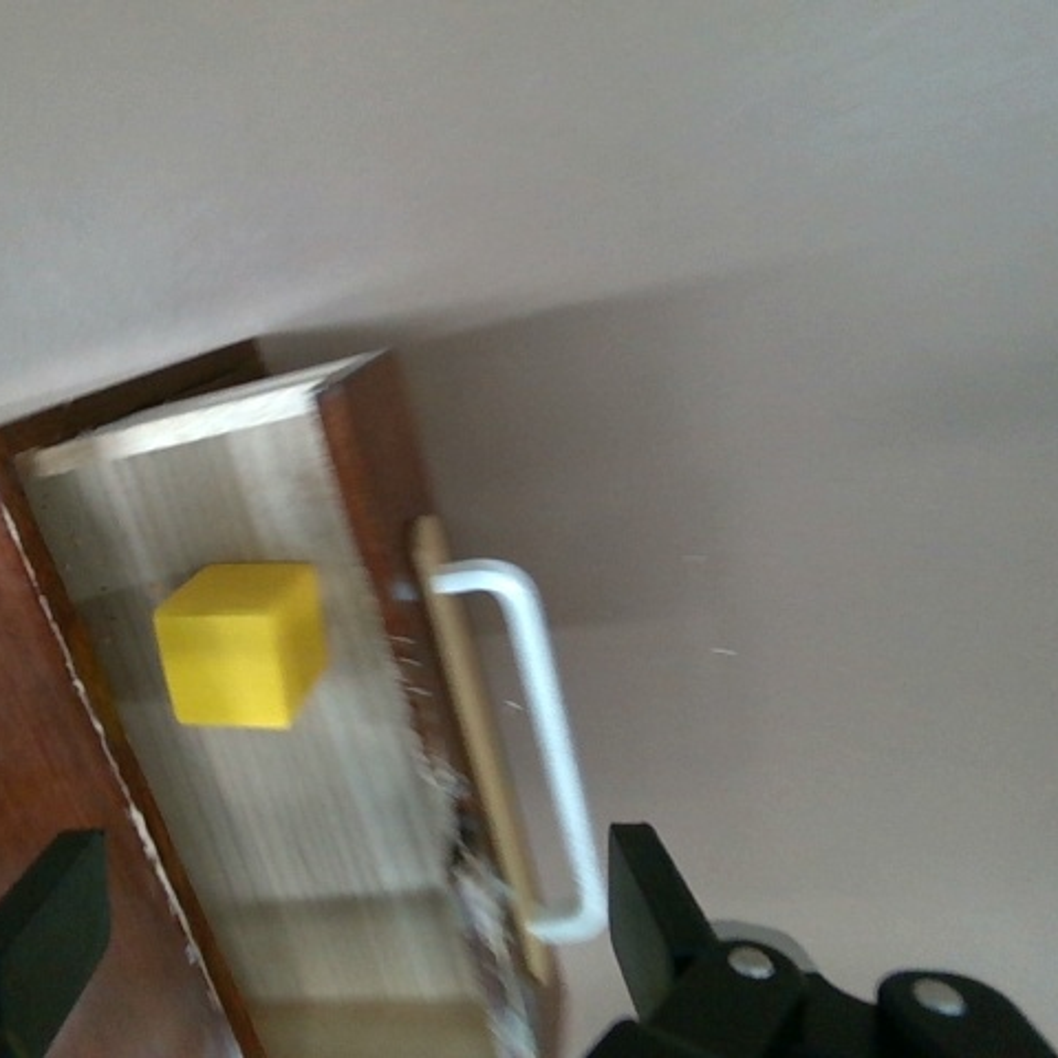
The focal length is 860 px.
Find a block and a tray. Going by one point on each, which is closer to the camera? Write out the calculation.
Block: at (239, 644), depth ≈ 30.1 cm
Tray: at (303, 836), depth ≈ 37.9 cm
Depths: 30.1 < 37.9
Closer: block
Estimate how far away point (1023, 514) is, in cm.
38.7
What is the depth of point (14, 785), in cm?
29.8
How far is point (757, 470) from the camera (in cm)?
41.3
